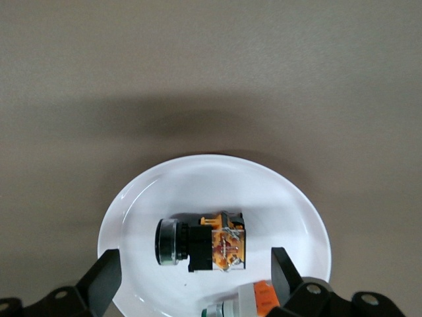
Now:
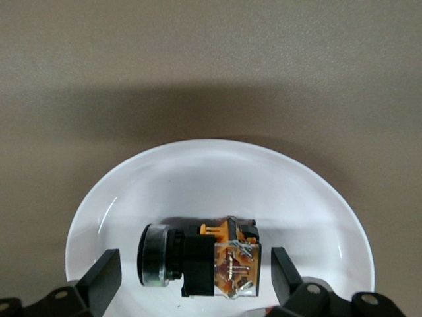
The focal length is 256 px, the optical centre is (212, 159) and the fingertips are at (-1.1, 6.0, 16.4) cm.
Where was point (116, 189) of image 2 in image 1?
[135, 192]
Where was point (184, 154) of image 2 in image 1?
[187, 165]
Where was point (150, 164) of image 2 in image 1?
[161, 173]
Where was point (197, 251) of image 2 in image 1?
[198, 237]
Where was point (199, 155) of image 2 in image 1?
[199, 165]
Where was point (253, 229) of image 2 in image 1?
[240, 219]
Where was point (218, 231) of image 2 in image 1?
[214, 222]
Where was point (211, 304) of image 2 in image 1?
[211, 280]
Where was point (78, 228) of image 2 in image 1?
[107, 223]
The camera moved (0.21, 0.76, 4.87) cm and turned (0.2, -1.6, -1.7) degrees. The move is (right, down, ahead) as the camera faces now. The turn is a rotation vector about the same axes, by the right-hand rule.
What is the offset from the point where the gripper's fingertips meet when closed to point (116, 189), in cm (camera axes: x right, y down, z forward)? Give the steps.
Same point in image 1: (135, 192)
Lens distortion: small
Corrected for the turn = (135, 192) rotated by (-0.2, 1.6, 1.7) degrees = (142, 190)
Shift in x = 142 - 116 = 26 px
Pixels from centre = 142 - 212 = -70 px
Depth = (focal length * move right - pixels from centre * move ahead) / shift = (256 * 0.21 - (-70) * 4.87) / 26 = (53.76 - (-340.9)) / 26 = 394.66 / 26 = 15.2 cm
Right of the camera = (x - centre x) * depth / focal length = (116 - 212) * 15.2 / 256 = -5.7 cm
Down from the camera = (y - centre y) * depth / focal length = (189 - 159) * 15.2 / 256 = 1.8 cm
Offset = (right, down, depth) - fingertips = (-5.7, 1.8, 15.2) - (-1.1, 6.0, 16.4) = (-4.6, -4.2, -1.2) cm
If I closed now, would that point be between the fingertips? no
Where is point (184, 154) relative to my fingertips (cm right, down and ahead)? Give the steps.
Same point in image 1: (187, 165)
Lens distortion: small
Corrected for the turn = (187, 165) rotated by (-0.2, 1.6, 1.7) degrees = (194, 165)
Shift in y = 165 - 154 = 11 px
Pixels from centre = 165 - 159 = 6 px
Depth = (focal length * move down - pixels from centre * move ahead) / shift = (256 * 0.76 - 6 * 4.87) / 11 = (194.56 - 29.22) / 11 = 165.34 / 11 = 15.0 cm
Right of the camera = (x - centre x) * depth / focal length = (184 - 212) * 15.0 / 256 = -1.6 cm
Down from the camera = (y - centre y) * depth / focal length = (154 - 159) * 15.0 / 256 = -0.3 cm
Offset = (right, down, depth) - fingertips = (-1.6, -0.3, 15.0) - (-1.1, 6.0, 16.4) = (-0.5, -6.3, -1.4) cm
If I closed now, would that point be between the fingertips? no
